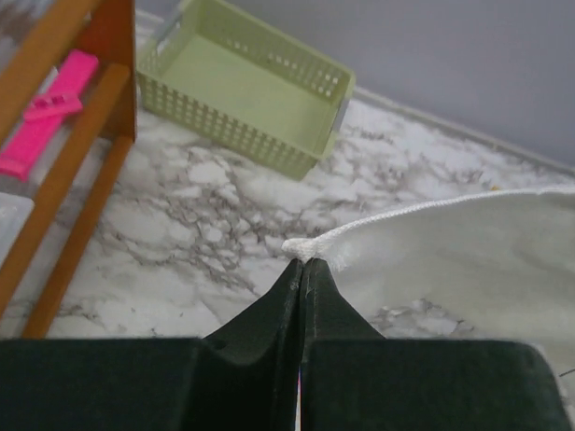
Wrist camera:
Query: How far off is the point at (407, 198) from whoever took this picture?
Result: approx. 0.709 metres
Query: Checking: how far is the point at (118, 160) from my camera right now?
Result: approx. 0.555 metres
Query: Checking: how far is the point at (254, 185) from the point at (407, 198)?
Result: approx. 0.277 metres
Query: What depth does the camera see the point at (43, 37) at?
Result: approx. 0.283 metres
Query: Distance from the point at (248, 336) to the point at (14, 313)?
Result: approx. 0.488 metres
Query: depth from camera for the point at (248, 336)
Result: approx. 0.079 metres
